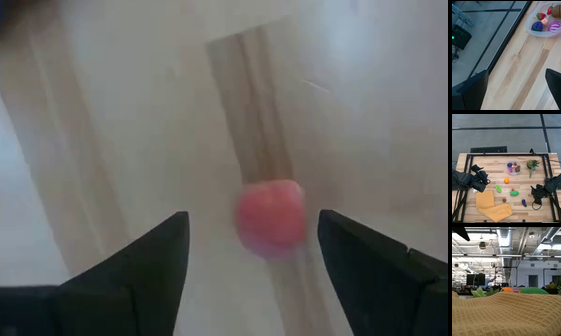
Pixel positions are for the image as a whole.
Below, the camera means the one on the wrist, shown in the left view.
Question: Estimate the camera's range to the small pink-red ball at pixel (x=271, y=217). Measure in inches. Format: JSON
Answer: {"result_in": 4.8}

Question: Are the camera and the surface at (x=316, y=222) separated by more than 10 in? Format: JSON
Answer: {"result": false}

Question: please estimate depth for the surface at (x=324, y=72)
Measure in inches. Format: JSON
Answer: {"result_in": 4.4}

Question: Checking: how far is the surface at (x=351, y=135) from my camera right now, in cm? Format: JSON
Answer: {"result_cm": 11.4}

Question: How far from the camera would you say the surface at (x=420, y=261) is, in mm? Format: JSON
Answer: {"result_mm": 66}

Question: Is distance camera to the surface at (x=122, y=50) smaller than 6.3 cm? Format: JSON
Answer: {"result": false}

